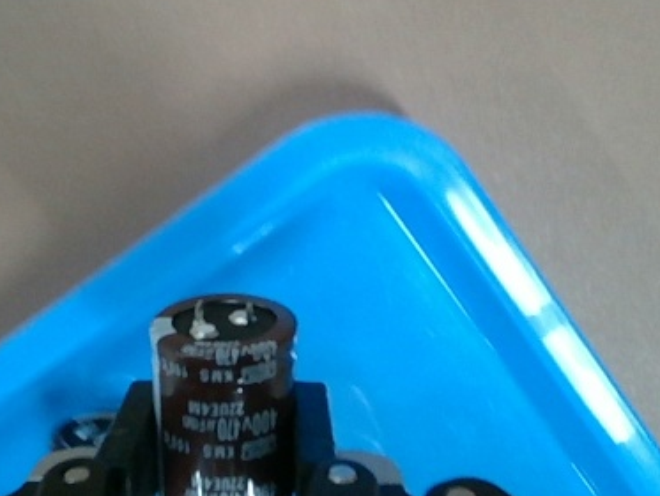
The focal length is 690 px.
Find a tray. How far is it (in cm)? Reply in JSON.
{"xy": [494, 339], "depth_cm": 22.5}
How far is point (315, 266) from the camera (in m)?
0.223
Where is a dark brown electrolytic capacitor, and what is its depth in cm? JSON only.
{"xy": [223, 418], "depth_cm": 13.1}
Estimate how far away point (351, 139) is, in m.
0.186
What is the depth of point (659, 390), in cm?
23.5
